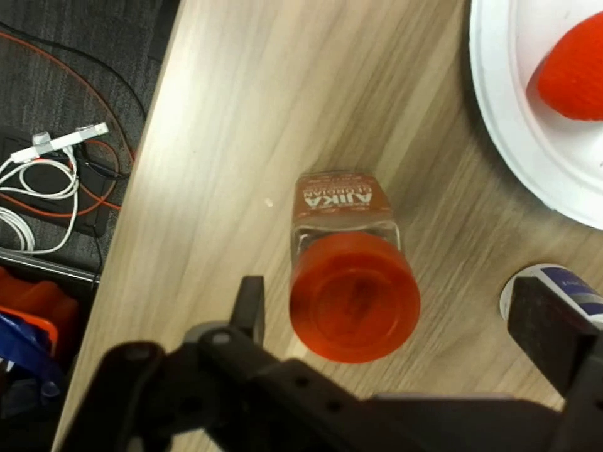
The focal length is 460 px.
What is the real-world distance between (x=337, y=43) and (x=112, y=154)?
1.239 m

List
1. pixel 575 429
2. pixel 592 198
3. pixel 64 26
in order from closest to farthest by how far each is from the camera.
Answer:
pixel 575 429 → pixel 592 198 → pixel 64 26

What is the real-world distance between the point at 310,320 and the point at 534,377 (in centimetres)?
20.8

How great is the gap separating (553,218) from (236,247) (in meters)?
0.175

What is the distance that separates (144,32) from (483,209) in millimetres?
1189

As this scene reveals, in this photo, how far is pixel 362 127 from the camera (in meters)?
0.235

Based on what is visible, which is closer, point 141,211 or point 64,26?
point 141,211

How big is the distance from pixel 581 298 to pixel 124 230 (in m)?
0.239

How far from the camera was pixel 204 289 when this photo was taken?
0.885 ft

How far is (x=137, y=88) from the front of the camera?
49.40 inches

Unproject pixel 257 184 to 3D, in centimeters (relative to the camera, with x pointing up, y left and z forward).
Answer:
(2.2, 2.3, 24.7)

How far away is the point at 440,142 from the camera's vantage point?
0.237 meters

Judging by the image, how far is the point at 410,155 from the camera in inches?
9.45

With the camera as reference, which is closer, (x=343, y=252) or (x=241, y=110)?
(x=343, y=252)

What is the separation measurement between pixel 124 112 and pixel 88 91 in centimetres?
10.6

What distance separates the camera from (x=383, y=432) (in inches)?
2.95

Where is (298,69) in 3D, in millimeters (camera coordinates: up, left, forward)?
(77, 2, 226)

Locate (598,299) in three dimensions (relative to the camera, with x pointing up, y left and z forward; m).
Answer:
(-0.035, -0.143, 0.221)

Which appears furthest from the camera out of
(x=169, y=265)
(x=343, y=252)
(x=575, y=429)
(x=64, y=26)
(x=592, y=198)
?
(x=64, y=26)

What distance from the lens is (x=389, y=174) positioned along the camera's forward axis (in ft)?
0.799

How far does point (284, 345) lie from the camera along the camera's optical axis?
0.928 feet

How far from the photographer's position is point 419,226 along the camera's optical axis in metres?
0.254

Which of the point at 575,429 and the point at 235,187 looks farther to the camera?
the point at 235,187
